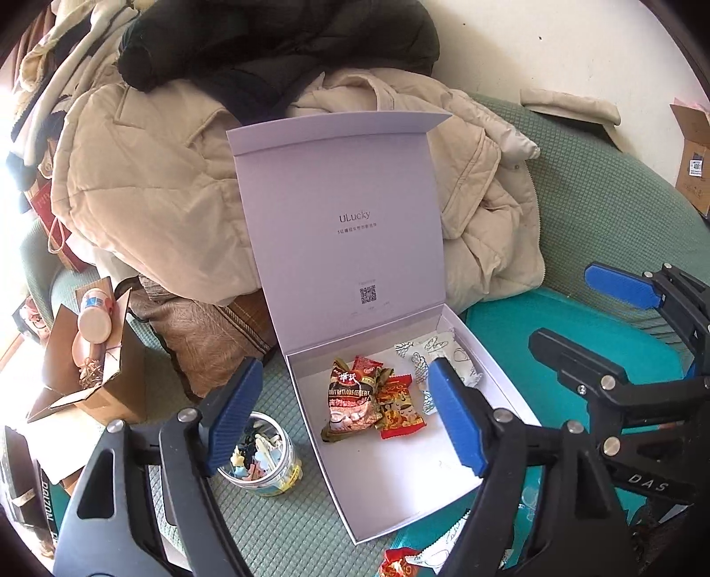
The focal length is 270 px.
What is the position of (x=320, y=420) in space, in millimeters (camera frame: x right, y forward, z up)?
(-31, 293, -159)

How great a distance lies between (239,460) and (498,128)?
56.4 cm

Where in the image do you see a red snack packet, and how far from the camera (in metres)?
(400, 413), 0.280 metres

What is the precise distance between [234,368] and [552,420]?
1.442 feet

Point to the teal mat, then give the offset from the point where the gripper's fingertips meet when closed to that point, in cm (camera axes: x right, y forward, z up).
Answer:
(533, 324), offset (31.8, 25.4, -3.4)

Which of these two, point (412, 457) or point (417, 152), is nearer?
point (412, 457)

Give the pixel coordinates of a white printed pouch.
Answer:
(437,355)

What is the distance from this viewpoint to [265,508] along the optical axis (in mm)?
209

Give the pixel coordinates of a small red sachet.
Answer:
(366,364)

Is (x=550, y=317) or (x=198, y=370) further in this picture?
(x=550, y=317)

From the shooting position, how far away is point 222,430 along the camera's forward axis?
71mm

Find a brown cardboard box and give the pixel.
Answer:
[89, 369]

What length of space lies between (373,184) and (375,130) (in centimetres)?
6.2

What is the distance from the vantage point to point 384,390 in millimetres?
300

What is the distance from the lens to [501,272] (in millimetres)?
405

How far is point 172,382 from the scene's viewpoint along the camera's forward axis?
1.047 feet

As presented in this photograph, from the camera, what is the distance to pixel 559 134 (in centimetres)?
30.8

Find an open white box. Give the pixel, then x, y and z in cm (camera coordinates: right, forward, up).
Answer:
(400, 484), at (5.7, 23.0, -21.3)

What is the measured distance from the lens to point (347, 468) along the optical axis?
0.813 feet

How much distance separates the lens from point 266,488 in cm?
18.6

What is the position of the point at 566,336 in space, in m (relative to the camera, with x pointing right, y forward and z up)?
(0.387, 0.358, -0.091)

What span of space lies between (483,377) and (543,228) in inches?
13.11

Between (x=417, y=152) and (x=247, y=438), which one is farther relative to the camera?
(x=417, y=152)
